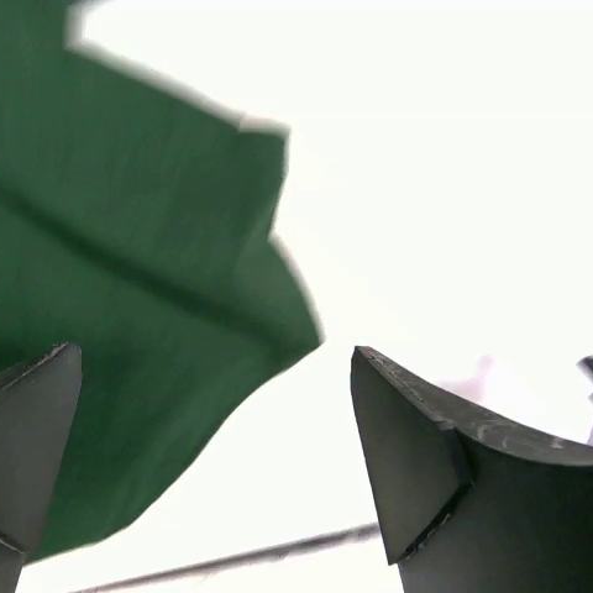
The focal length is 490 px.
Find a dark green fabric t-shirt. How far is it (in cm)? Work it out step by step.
Location: (125, 246)
Edge pixels: (81, 54), (81, 544)
Size in the image = 544 − 54 = 490 px
True size ≈ 25.5 cm
Depth = focal length × true size ÷ size in the image = 490 × 25.5 ÷ 490 = 25.5 cm
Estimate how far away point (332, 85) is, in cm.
30.2
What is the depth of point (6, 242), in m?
0.222
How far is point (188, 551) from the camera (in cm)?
32.8
